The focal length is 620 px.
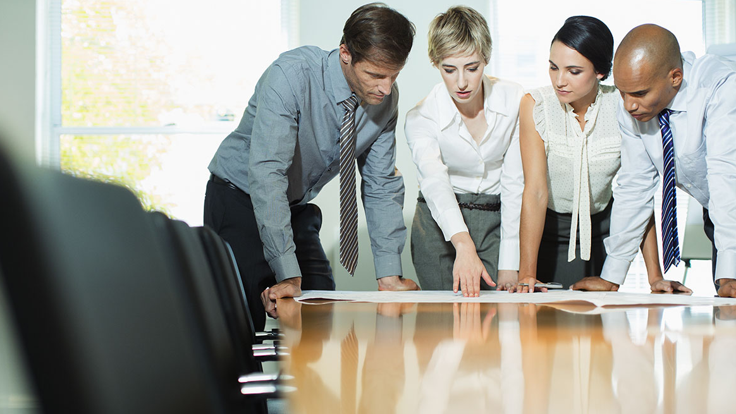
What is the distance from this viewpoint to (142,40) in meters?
4.11

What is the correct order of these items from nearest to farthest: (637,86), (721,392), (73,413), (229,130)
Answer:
(73,413)
(721,392)
(637,86)
(229,130)

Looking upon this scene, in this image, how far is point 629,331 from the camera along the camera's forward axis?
3.23 ft

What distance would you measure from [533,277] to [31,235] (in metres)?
2.02

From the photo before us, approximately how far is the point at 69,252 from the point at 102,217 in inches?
3.3

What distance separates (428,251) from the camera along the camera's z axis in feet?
8.36

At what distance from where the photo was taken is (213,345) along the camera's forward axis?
1.02 metres

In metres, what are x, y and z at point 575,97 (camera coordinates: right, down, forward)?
(0.76, -0.40, 2.27)

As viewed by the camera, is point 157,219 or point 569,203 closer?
point 157,219

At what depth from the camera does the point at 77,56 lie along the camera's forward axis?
412 cm

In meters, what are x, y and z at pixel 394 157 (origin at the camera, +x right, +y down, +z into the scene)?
(0.10, -0.19, 2.35)

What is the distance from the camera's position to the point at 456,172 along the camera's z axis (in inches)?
99.6

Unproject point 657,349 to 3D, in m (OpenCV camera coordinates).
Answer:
(0.37, 0.18, 0.79)

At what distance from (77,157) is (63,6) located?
1.02m

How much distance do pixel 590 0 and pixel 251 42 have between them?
2.41m

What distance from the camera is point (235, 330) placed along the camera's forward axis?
1405 mm

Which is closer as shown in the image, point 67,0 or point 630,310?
point 630,310

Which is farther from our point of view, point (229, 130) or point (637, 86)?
point (229, 130)

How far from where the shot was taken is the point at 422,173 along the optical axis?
2289mm

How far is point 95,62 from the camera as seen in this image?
4.12 metres

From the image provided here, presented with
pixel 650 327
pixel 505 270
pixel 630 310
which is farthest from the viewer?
pixel 505 270

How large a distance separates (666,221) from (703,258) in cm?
174

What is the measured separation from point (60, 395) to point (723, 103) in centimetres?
202
